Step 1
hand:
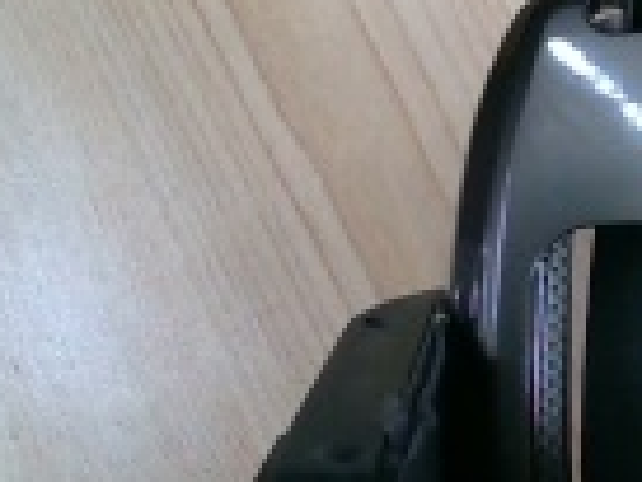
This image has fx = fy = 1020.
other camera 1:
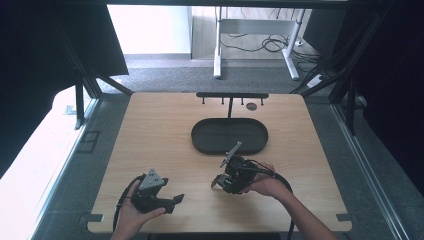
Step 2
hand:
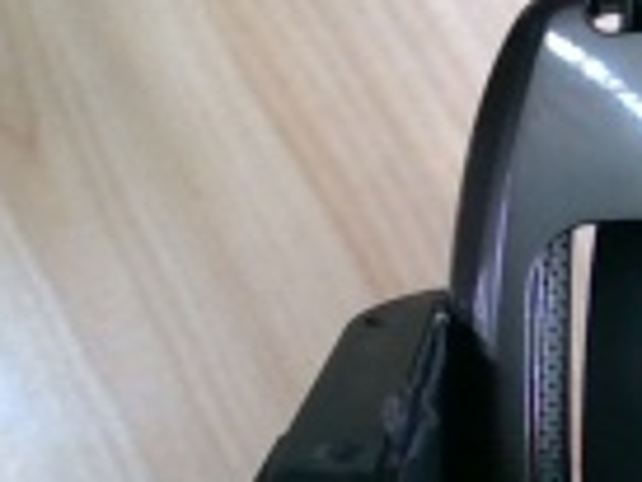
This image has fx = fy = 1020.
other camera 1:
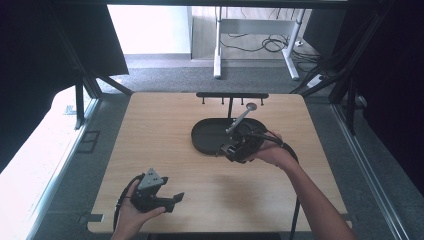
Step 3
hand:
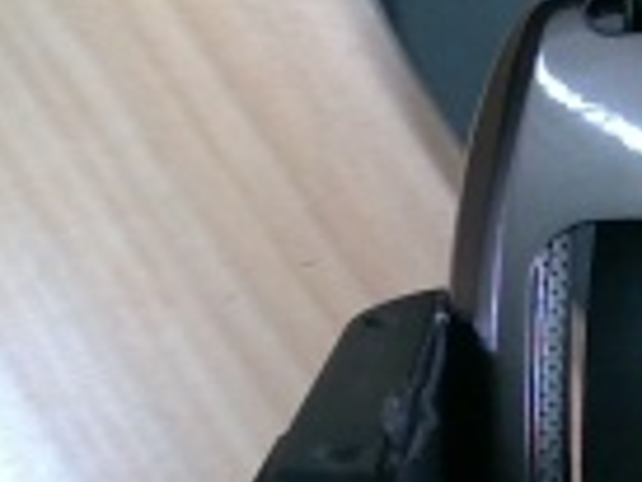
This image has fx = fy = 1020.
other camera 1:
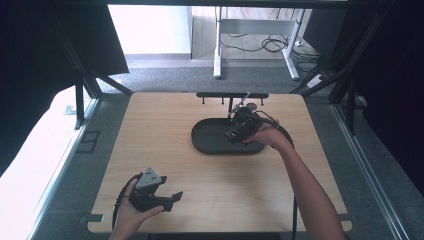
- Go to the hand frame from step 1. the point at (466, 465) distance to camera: 91 millimeters
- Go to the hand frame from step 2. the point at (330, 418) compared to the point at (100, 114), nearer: The point at (330, 418)
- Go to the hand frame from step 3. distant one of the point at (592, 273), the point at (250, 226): The point at (250, 226)
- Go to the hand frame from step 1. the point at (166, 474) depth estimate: 177 millimeters
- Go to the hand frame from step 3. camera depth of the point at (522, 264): 87 millimeters
